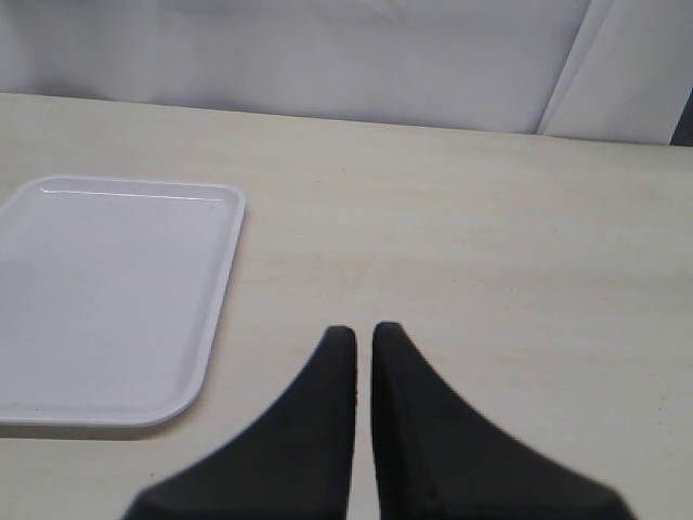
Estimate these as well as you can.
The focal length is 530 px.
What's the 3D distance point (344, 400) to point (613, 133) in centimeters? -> 71.5
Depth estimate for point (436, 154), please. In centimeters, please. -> 63.4
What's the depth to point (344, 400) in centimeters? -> 8.3
